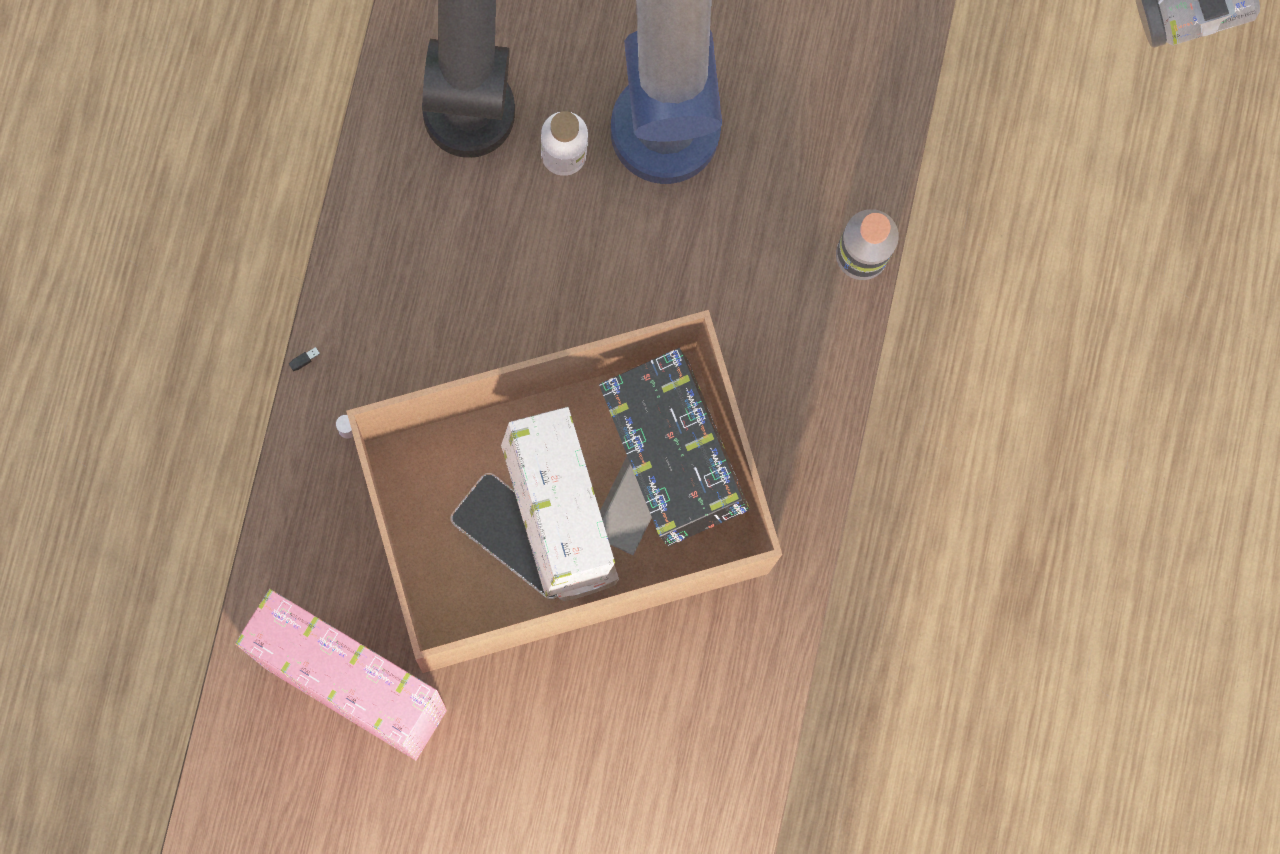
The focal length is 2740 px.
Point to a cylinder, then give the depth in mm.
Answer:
[344, 427], 2879 mm

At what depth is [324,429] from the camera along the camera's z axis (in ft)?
9.563

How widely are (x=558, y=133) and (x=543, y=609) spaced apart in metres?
0.501

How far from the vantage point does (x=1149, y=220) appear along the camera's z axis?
3.857 m

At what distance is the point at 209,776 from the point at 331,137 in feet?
4.097

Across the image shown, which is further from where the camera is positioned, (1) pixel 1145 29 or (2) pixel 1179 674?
(2) pixel 1179 674

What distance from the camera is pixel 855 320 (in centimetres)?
295.7

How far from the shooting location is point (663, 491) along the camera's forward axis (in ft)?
8.957

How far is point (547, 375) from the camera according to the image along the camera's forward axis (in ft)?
9.318

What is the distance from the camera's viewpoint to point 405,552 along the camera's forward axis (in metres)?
2.893

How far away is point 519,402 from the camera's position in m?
2.925

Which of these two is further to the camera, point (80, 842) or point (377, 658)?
point (80, 842)

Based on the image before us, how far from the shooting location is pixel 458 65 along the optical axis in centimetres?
277.4

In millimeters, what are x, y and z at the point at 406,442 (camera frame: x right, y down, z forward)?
(-249, 16, 2913)

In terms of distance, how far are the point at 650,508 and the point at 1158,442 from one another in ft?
4.233

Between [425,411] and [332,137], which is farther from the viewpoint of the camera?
[332,137]

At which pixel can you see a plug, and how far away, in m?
[303,359], 2.916 m

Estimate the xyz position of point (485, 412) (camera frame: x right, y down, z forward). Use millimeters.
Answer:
(-165, -15, 2921)

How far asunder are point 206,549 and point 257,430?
177mm
